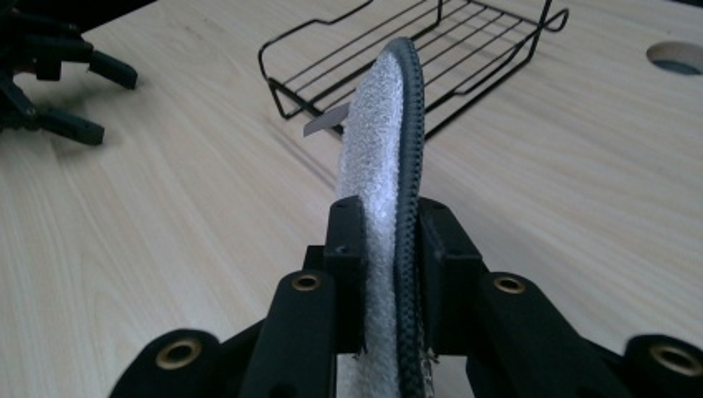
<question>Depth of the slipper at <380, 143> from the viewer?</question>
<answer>0.105 meters</answer>
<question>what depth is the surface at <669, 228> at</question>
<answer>0.208 meters</answer>
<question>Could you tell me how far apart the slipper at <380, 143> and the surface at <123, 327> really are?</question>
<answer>0.207 meters</answer>
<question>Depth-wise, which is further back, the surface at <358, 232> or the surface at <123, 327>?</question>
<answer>The surface at <123, 327></answer>
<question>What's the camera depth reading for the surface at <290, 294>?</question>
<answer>0.066 meters</answer>
